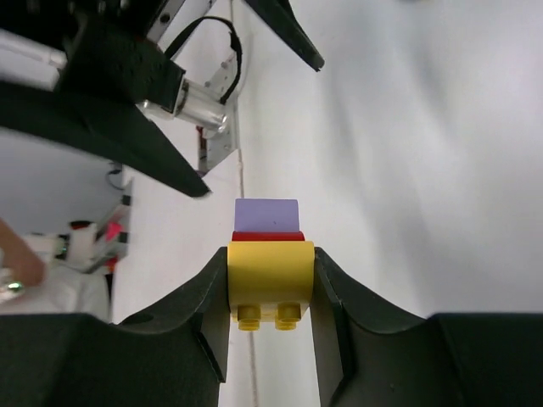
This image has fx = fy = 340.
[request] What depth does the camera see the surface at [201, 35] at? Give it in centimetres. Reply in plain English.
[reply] Measured from the camera, the surface at [201, 35] is 74.0 centimetres away.
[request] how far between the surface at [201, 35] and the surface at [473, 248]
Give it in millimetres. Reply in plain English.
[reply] The direct distance between the surface at [201, 35] and the surface at [473, 248] works out to 719 millimetres.
